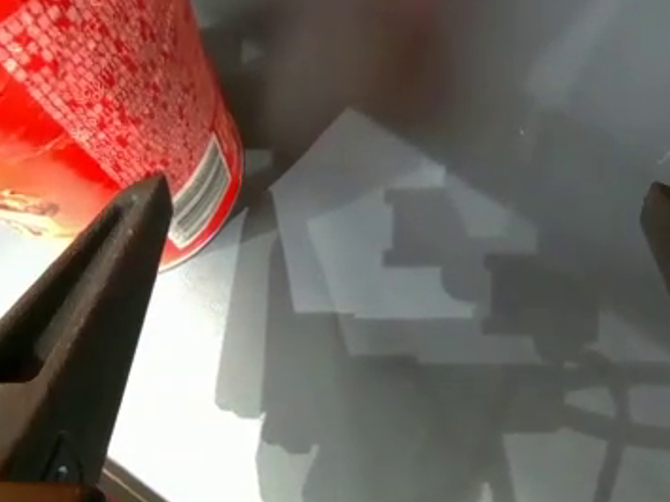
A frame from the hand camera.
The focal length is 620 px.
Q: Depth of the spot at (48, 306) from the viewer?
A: 9.2 centimetres
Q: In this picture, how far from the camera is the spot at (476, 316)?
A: 19.0 centimetres
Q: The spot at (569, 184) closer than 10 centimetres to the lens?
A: no
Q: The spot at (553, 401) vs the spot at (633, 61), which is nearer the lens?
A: the spot at (553, 401)
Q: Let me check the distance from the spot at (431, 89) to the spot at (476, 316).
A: 7.9 centimetres
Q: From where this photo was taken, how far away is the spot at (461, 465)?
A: 17.9 centimetres
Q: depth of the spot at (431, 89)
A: 21.0 centimetres
